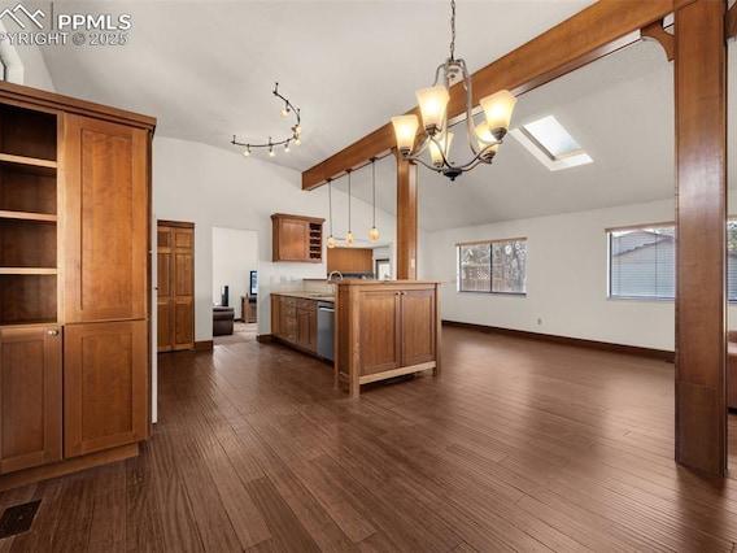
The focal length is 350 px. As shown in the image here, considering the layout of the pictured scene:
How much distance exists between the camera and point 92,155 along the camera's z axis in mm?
2206

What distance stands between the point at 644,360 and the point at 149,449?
583 centimetres

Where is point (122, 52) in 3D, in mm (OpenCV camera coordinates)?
(-2415, -2207, 3563)

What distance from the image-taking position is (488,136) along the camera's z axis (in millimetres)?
2674

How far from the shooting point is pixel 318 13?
9.45 ft

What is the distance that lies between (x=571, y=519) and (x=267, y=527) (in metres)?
1.43

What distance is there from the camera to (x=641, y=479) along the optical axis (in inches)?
76.3

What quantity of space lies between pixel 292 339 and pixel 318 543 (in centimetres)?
425

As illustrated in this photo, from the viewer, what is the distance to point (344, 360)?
3.66 metres

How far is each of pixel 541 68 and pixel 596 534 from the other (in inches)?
129

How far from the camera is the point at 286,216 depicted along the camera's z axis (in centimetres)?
647

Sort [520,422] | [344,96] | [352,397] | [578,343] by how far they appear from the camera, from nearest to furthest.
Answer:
[520,422] → [352,397] → [344,96] → [578,343]

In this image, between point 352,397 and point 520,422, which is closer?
point 520,422

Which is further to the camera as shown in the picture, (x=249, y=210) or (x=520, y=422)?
(x=249, y=210)

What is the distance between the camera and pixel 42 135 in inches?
93.9

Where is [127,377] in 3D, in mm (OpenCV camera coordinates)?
(-1532, 643, 2306)

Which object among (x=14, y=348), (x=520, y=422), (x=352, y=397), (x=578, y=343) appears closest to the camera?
(x=14, y=348)

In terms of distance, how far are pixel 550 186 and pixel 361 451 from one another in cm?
492

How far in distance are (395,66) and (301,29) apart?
950mm

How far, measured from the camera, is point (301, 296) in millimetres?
5385

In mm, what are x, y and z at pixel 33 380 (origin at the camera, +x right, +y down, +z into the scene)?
(-1892, 591, 2067)

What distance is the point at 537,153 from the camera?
484 cm

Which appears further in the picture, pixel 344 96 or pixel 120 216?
pixel 344 96
